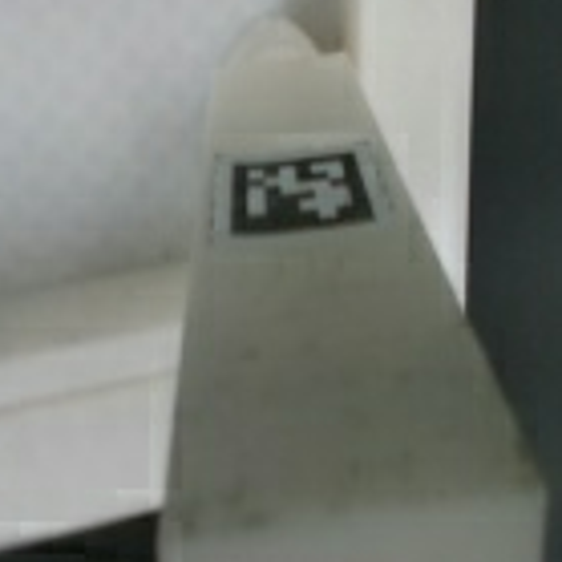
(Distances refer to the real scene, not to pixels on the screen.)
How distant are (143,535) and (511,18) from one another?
0.139m

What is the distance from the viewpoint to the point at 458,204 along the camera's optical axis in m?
0.161

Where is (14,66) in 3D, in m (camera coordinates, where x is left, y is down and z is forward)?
(0.068, -0.031, 0.164)

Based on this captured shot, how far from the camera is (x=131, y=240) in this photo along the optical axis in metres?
0.177

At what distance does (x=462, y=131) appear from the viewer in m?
0.157

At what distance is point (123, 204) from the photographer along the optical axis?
0.574 feet

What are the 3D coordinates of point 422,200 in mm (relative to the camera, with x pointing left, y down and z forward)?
(-35, -11, 159)

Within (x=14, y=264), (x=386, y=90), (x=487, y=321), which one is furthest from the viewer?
(x=487, y=321)

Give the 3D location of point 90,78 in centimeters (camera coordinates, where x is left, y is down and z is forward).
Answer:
(4.9, -3.0, 16.7)

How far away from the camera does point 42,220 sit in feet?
0.568

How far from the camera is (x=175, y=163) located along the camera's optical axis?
0.573 feet

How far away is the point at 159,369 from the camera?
161mm

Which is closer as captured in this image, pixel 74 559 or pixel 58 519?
pixel 58 519

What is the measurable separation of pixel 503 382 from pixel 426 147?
69mm

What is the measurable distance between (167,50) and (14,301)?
0.184 ft

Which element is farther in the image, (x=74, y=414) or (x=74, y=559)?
(x=74, y=559)

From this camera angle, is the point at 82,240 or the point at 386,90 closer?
the point at 386,90

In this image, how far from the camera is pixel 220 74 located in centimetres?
16.9

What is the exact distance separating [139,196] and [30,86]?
0.103ft

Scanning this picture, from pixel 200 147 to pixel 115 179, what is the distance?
23mm

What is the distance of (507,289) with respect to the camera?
0.196 m

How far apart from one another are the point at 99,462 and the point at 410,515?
117 mm

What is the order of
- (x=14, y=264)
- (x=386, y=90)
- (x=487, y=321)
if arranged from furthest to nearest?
(x=487, y=321) > (x=14, y=264) > (x=386, y=90)
